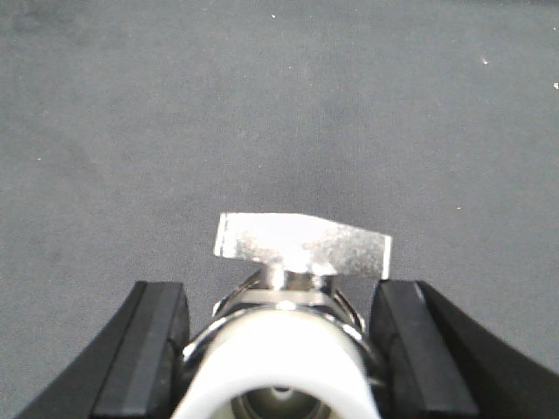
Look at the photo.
Judging from the image, how far is point [296, 371] from point [524, 319]?
1. 70.4cm
2. 42.7cm
3. 116.2cm
=> 2
Let me know the depth of point [340, 127].
1. 99.5cm
2. 18.5cm
3. 56.8cm
4. 32.4cm
=> 3
Estimate depth: point [17, 13].
1. 67.7cm
2. 98.9cm
=> 1
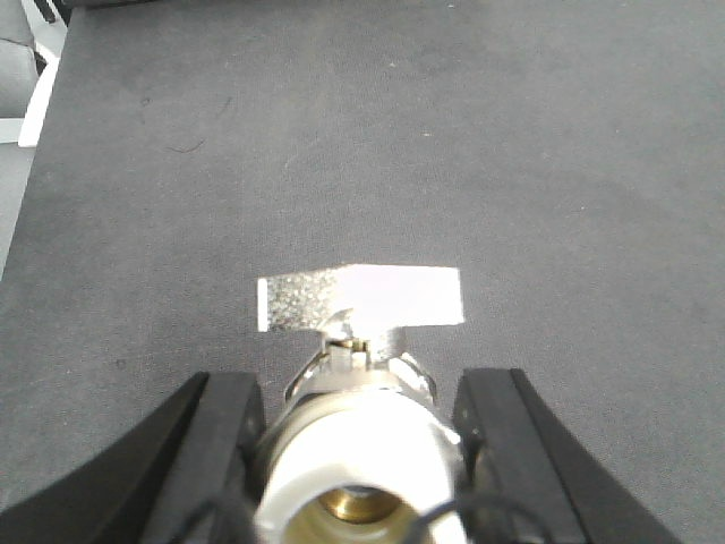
Judging from the image, how far is point [351, 56] from point [176, 66]?
1. 21.7cm
2. 77.4cm
3. 41.0cm
4. 146.0cm
=> 1
Let me know the depth of point [659, 124].
1. 59.8cm
2. 35.2cm
=> 1
Estimate depth: point [438, 520].
1. 12.7cm
2. 27.4cm
3. 18.6cm
4. 8.6cm
=> 4
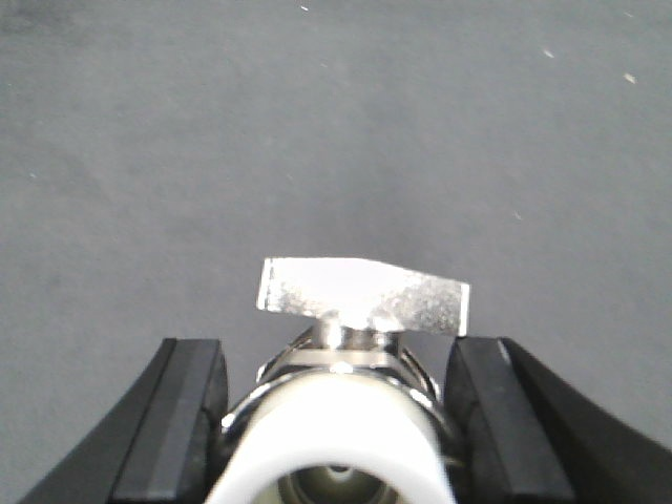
Judging from the image, how far is point [212, 357] from point [630, 172]?
1. 9.8cm
2. 17.3cm
3. 30.5cm
4. 53.8cm
=> 4
Let me know the depth of point [576, 356].
1. 27.1cm
2. 16.9cm
3. 43.4cm
=> 3
Estimate depth: point [659, 44].
1. 28.1cm
2. 61.8cm
=> 2
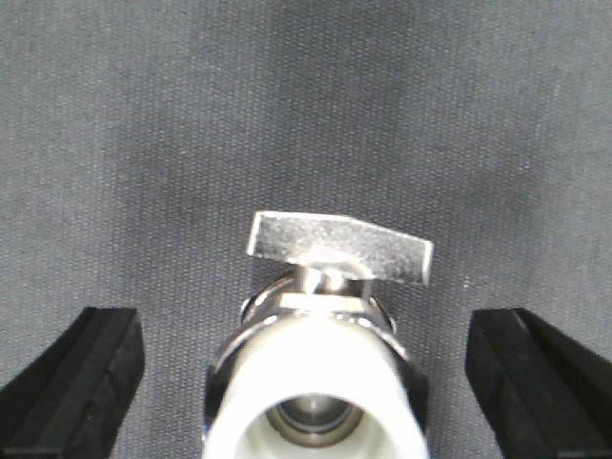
Judging from the image, how far is point [203, 105] from point [482, 371]?
1. 6.2cm
2. 3.0cm
3. 12.9cm
=> 3
Let me know the depth of point [322, 207].
1. 17.5cm
2. 27.4cm
=> 1
Estimate depth: point [186, 300].
1. 17.5cm
2. 4.9cm
3. 9.2cm
4. 33.1cm
=> 1
